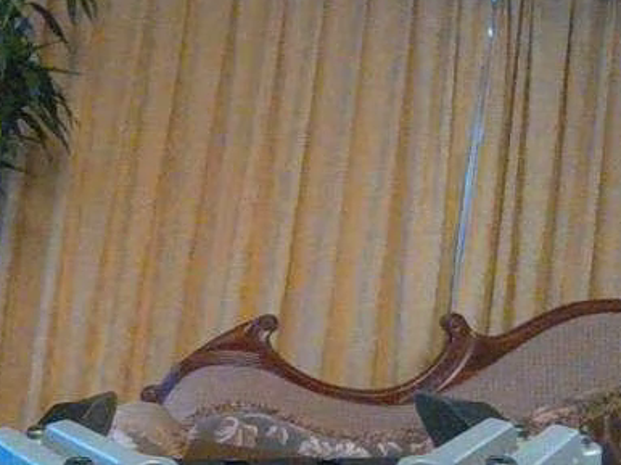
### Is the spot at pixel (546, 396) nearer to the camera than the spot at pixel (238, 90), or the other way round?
The spot at pixel (546, 396)

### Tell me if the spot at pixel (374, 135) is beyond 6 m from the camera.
Nope

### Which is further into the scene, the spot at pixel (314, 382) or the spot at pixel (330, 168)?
The spot at pixel (330, 168)

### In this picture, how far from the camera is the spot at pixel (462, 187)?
2.50 m

